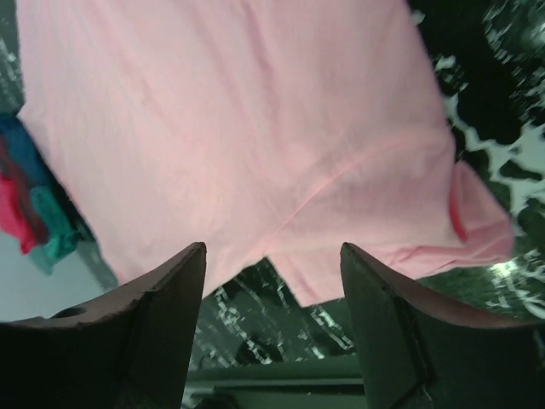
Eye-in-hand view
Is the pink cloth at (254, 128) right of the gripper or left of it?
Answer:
The answer is left.
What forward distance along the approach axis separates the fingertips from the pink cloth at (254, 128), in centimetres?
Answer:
12.4 cm along the approach axis.
